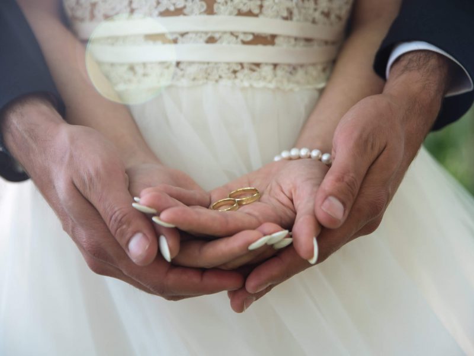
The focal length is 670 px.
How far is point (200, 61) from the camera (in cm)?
56.4
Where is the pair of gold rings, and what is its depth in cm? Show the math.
Pixel: (237, 199)
Endpoints: (211, 208), (259, 191)
Size in pixels = √((259 - 211)² + (208 - 191)²) = 51 px
Real size ≈ 3.8 cm
Depth = focal length × real size / size in pixels = 670 × 3.8 / 51 = 49.9 cm
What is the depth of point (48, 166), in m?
0.487
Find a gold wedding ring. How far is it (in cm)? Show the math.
Pixel: (245, 193)
Endpoints: (229, 196), (259, 194)
Size in pixels = √((259 - 229)² + (196 - 194)²) = 30 px
Real size ≈ 2.3 cm
Depth = focal length × real size / size in pixels = 670 × 2.3 / 30 = 51.4 cm
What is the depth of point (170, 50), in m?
0.566
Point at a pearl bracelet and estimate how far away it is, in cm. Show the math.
Pixel: (304, 155)
Endpoints: (275, 156), (330, 156)
Size in pixels = 330 - 275 = 55 px
Real size ≈ 4.4 cm
Depth = focal length × real size / size in pixels = 670 × 4.4 / 55 = 53.6 cm
